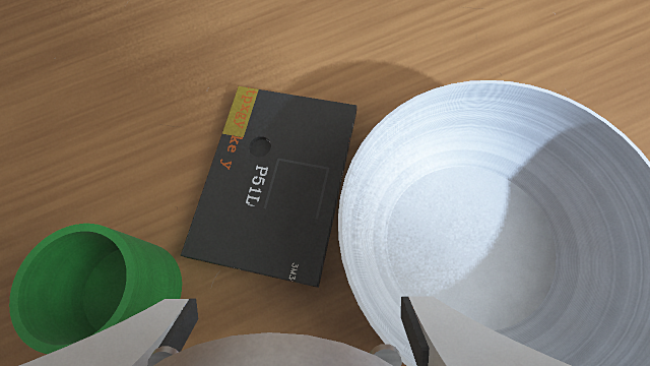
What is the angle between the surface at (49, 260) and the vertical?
~0 deg
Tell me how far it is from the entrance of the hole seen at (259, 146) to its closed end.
~0.4 cm
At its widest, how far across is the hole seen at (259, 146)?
~1.3 cm
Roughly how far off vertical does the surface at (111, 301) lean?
~90 deg
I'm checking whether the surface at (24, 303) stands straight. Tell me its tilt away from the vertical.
~0 deg
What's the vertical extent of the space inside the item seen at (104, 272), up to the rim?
~4.1 cm
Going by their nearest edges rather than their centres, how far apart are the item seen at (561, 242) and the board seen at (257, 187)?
~1.8 cm
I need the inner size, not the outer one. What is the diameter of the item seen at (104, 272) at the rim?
~4.7 cm
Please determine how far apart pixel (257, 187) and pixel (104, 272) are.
~9.5 cm
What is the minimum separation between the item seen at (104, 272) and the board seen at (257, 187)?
~0.6 cm
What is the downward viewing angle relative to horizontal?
~71 deg
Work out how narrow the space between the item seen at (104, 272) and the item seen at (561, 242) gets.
~8.9 cm
